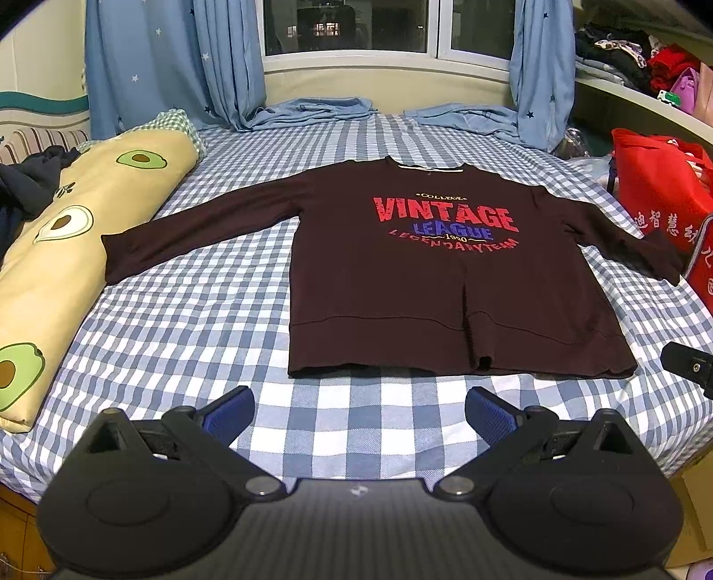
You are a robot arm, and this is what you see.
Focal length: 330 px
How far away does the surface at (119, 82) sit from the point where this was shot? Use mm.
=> 977 mm.
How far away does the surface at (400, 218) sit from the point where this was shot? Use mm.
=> 607 mm.
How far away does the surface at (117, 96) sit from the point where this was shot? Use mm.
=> 1027 mm.
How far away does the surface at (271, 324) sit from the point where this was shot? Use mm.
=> 417 mm.
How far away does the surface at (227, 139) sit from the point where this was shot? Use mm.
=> 1096 mm.
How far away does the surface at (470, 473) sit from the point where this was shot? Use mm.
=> 64 mm.
